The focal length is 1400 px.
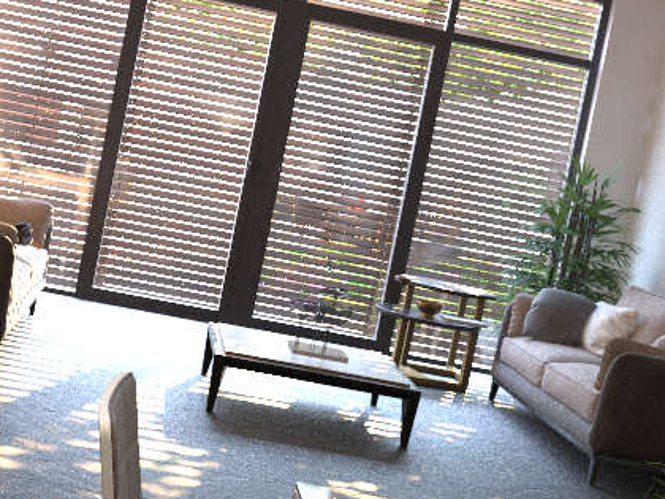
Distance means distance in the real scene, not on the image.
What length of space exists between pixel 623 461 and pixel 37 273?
11.2 feet

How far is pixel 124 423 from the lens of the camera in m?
2.22

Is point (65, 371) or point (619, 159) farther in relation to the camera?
point (619, 159)

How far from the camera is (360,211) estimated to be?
10.3m

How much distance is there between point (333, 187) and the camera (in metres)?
10.3

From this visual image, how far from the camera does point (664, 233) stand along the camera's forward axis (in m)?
9.69

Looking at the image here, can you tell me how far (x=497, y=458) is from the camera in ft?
23.8

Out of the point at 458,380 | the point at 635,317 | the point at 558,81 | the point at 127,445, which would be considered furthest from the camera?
the point at 558,81

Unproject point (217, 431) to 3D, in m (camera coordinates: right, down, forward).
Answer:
(-0.53, 0.84, 6.49)

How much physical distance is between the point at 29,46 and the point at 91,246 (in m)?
1.50

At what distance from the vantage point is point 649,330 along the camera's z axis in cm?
834

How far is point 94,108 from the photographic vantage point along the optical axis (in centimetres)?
1005

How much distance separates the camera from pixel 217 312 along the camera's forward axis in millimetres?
10205

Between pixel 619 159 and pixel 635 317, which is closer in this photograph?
pixel 635 317

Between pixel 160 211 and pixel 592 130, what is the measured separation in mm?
3211

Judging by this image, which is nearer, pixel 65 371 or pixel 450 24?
pixel 65 371

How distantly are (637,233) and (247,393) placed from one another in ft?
12.5

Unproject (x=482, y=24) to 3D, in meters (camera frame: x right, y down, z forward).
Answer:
(1.10, -1.66, 10.33)

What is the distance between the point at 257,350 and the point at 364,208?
337cm

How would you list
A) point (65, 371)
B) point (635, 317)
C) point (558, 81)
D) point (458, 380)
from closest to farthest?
point (65, 371), point (635, 317), point (458, 380), point (558, 81)

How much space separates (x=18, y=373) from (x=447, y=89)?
15.0 feet

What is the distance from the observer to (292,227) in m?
10.3

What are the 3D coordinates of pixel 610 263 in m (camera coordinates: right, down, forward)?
(2.04, 0.10, 10.41)
